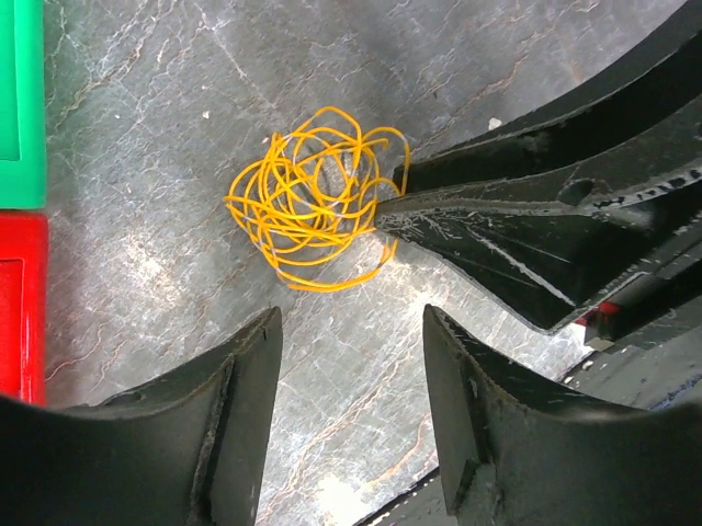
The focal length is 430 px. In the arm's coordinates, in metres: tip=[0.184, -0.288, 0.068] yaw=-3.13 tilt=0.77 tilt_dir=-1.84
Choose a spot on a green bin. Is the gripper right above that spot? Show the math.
Green bin: at (23, 134)
Where the gripper would land: (321, 289)
Gap right in the picture ~ -0.100 m
Gap up in the picture ~ 0.063 m
Picture right, in the arm's axes = (cos(yaw), sin(yaw)) = (cos(-3.13), sin(-3.13)) = (-1.000, -0.012)
Picture up, in the arm's axes = (-sin(yaw), cos(yaw)) = (0.012, -1.000)
Move = gap right * picture right + gap up * picture up = -0.100 * (-1.000, -0.012) + 0.063 * (0.012, -1.000) = (0.101, -0.062) m
Target = tip + move = (0.184, -0.288) + (0.101, -0.062) = (0.285, -0.350) m
Distance to move = sqrt(0.101**2 + (-0.062)**2) = 0.119 m
Lined up (within 0.02 m)? 0.119 >= 0.02, so no
